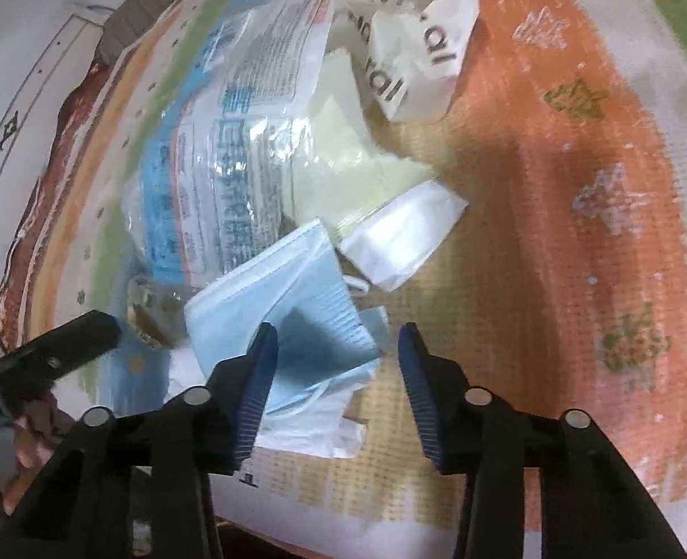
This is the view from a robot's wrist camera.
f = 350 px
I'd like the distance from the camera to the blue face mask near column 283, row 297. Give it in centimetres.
14.3 cm

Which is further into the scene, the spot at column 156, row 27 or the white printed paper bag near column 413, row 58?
the spot at column 156, row 27

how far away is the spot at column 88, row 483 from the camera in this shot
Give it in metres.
0.047 m

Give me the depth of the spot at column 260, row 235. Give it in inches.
6.0 in

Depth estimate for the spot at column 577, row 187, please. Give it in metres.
0.135 m

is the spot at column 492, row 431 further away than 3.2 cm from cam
yep

